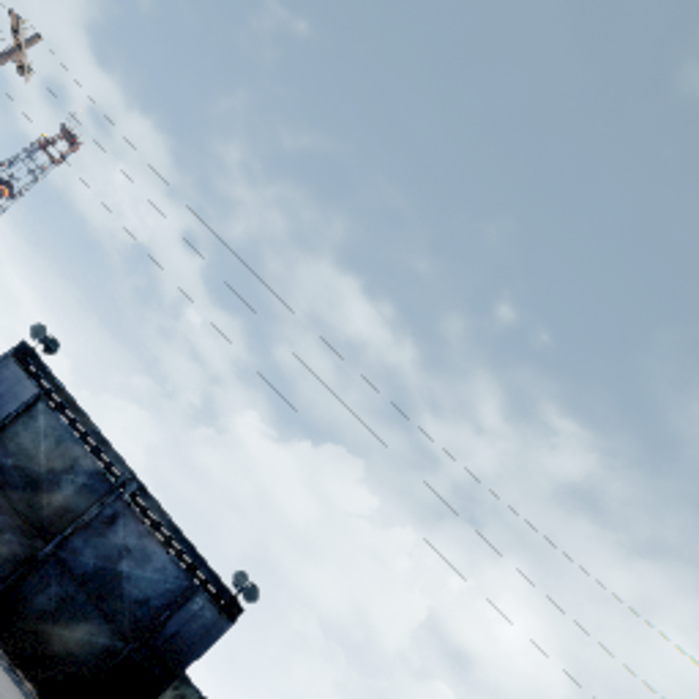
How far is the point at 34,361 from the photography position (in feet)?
86.8

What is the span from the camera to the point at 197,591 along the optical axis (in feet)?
88.9

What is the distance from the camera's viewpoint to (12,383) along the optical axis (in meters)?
25.7

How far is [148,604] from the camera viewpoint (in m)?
26.5

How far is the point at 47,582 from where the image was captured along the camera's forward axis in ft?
83.0

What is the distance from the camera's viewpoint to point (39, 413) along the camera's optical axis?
26028 mm

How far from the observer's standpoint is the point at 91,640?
2555cm

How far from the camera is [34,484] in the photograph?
2556cm

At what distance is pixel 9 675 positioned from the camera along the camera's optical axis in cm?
2100

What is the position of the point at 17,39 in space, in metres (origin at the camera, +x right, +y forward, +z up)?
(-7.90, 19.42, 7.28)
